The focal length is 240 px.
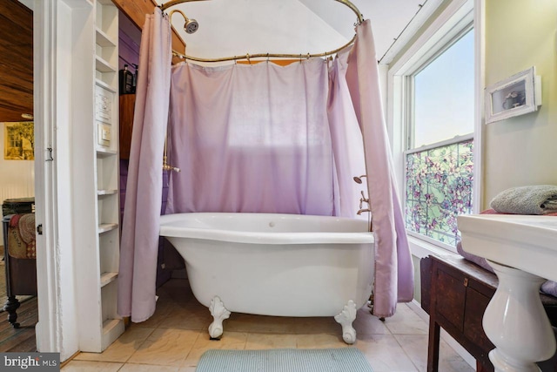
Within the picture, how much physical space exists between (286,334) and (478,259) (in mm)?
1092

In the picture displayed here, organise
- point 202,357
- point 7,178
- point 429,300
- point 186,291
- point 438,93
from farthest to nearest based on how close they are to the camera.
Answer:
point 7,178 > point 186,291 > point 438,93 > point 202,357 > point 429,300

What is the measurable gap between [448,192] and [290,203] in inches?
43.9

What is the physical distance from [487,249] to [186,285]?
2211 mm

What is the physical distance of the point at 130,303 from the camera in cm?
136

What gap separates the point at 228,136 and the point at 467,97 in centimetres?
164

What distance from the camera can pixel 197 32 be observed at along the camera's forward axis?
236 cm

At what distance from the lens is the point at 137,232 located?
1325mm

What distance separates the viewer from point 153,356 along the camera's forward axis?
1.28 metres

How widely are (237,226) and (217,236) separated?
0.64 metres

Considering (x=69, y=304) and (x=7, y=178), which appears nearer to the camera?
(x=69, y=304)

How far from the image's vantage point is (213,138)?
2.03 m

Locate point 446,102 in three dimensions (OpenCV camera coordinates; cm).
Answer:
(114, -57, 166)

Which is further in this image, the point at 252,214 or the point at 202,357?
the point at 252,214

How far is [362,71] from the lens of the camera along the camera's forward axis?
1396mm

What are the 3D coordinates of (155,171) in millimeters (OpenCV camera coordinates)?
(-682, -82, 1346)

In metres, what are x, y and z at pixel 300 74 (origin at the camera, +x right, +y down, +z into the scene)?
(0.18, -0.89, 1.95)

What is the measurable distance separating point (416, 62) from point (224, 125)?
160 cm

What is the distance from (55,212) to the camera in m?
1.18

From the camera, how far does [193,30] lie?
67.0 inches

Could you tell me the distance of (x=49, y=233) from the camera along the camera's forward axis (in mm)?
1176

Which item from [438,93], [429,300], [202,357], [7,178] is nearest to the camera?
[429,300]

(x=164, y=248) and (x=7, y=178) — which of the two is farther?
(x=7, y=178)
